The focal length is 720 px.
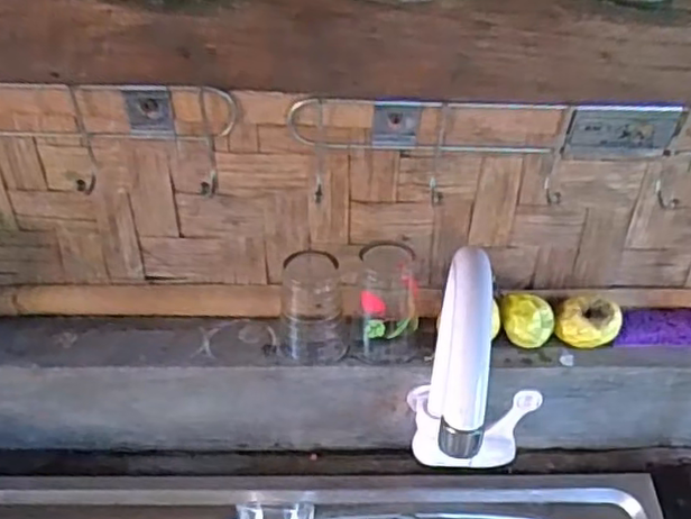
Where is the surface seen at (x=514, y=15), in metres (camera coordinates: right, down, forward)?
(0.102, -0.142, 0.458)

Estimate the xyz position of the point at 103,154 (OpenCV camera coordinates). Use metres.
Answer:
(-0.204, -0.084, 0.629)

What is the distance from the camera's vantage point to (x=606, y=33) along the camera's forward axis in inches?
17.60

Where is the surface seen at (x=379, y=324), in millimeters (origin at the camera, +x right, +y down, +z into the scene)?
(31, 61, 635)

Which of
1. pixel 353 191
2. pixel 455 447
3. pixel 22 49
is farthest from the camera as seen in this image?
pixel 353 191

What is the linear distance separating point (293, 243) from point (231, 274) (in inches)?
2.84

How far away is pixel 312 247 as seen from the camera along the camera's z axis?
686 mm

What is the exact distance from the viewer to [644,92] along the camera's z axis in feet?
1.32

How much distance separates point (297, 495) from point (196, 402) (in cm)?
13.6

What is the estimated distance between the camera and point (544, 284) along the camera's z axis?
2.303 feet

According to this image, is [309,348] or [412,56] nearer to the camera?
[412,56]

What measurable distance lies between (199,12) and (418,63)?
133 millimetres

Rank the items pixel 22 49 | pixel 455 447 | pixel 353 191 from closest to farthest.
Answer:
pixel 455 447 < pixel 22 49 < pixel 353 191

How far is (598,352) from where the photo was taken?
2.180 feet

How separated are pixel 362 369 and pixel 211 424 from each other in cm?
16.7

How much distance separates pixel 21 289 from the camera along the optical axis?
0.69 meters

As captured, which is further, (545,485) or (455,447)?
(545,485)

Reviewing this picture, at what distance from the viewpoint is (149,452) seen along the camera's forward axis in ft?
2.38

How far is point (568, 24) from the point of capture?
0.45 metres

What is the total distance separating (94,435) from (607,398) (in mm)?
510

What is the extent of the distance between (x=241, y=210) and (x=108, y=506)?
325 millimetres

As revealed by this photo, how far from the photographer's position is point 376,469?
0.70 meters

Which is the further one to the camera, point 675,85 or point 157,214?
point 157,214
